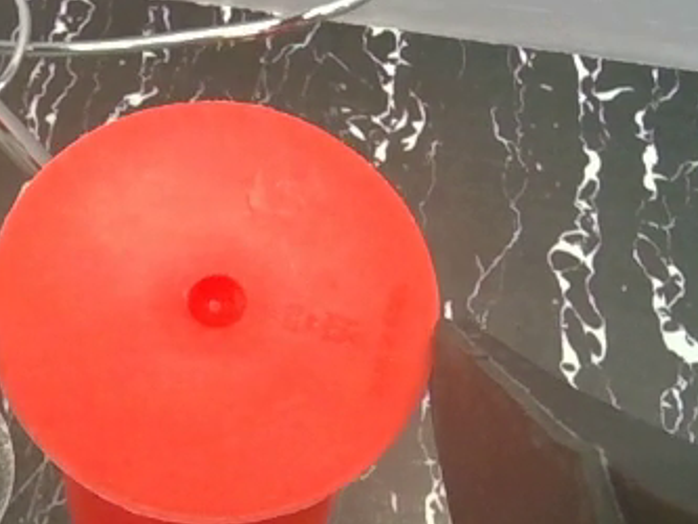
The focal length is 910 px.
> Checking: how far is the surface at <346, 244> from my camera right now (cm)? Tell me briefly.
From the lens, the surface at <346, 244> is about 15.8cm away.
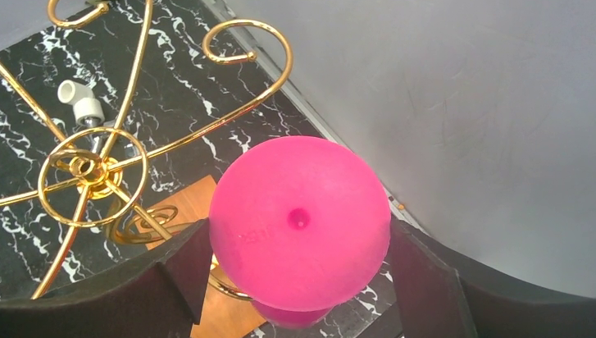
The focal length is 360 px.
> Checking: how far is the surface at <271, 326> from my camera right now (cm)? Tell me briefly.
From the lens, the surface at <271, 326> is about 45.6cm away.
